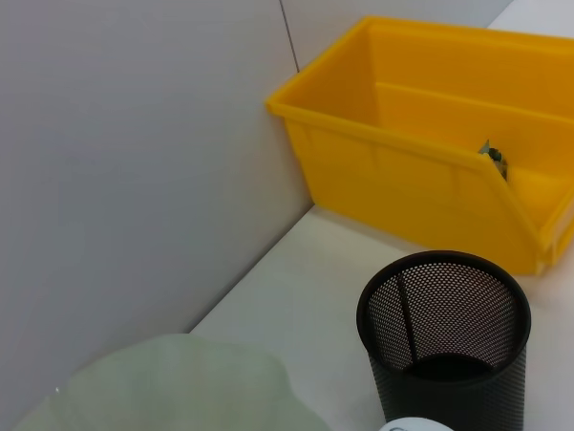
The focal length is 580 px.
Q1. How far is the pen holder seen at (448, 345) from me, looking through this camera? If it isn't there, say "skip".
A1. About 371 mm.

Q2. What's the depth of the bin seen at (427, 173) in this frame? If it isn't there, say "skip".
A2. Somewhere near 389 mm.

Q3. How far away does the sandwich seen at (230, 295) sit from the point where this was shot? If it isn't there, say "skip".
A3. skip

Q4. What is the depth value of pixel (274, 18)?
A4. Its depth is about 442 mm.

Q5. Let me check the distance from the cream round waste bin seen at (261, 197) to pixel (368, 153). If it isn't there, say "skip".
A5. skip

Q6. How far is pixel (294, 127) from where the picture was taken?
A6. 466 mm.

